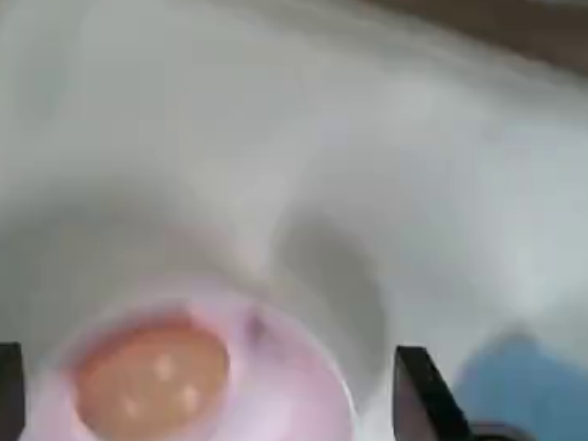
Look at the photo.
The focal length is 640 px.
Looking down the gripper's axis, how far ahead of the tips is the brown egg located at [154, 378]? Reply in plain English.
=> Only counting the approach direction, the brown egg located at [154, 378] is forward of the fingertip plane by 6.5 centimeters.
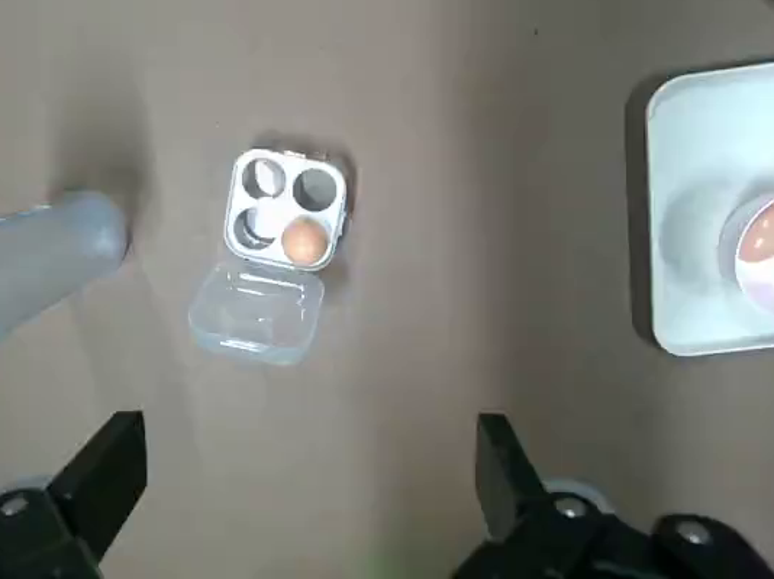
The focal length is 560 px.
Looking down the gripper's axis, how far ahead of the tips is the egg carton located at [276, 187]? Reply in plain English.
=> Only counting the approach direction, the egg carton located at [276, 187] is forward of the fingertip plane by 37.5 centimeters.
